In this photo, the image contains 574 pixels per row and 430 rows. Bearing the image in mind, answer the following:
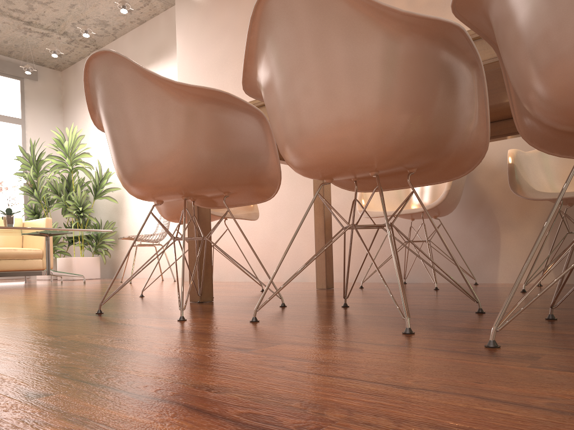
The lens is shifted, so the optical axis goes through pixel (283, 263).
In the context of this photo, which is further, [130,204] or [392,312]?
[130,204]

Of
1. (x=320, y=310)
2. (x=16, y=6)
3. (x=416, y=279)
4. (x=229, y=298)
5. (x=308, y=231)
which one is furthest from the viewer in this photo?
(x=16, y=6)

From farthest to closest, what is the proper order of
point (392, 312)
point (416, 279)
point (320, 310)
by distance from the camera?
point (416, 279), point (320, 310), point (392, 312)

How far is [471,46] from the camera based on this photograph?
124 cm

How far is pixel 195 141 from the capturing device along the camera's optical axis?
160 centimetres

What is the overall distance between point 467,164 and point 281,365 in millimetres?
972

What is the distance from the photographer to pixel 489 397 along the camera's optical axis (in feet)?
1.97

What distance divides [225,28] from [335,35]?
3.77m

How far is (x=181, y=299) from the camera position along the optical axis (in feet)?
5.03

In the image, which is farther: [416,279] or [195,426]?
[416,279]

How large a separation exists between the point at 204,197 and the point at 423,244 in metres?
1.92

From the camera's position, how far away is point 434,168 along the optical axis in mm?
1509

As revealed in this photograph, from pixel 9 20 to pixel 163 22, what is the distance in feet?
6.64

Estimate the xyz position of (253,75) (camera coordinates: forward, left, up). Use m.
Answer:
(1.44, 0.09, 0.55)

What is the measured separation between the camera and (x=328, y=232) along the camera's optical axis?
293cm

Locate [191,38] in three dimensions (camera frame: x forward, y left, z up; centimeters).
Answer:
(485, 90, 221)

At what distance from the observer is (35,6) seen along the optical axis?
6080 millimetres

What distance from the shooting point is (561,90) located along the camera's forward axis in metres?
0.88

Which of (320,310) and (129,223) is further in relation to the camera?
(129,223)

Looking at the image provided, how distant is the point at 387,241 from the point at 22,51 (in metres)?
6.70

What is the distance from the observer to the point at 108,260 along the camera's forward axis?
24.0 feet

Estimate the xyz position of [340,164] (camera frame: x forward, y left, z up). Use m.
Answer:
(1.30, -0.15, 0.26)

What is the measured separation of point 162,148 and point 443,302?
3.77 ft
